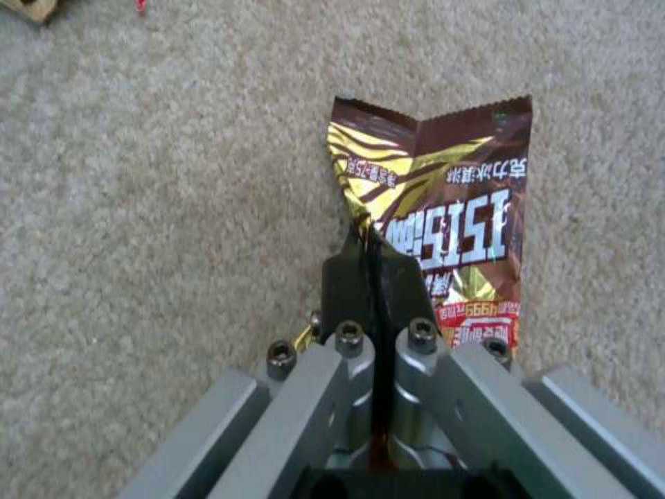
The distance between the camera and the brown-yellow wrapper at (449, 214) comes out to 121 mm.
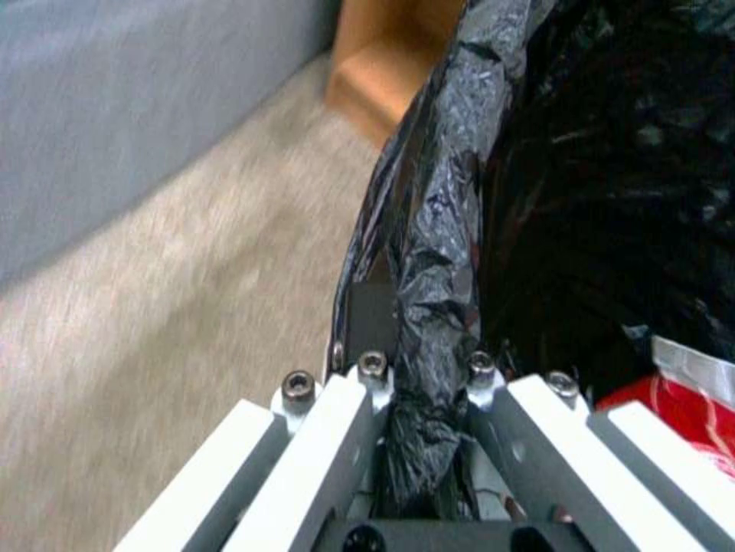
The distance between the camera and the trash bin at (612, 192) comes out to 203 mm.
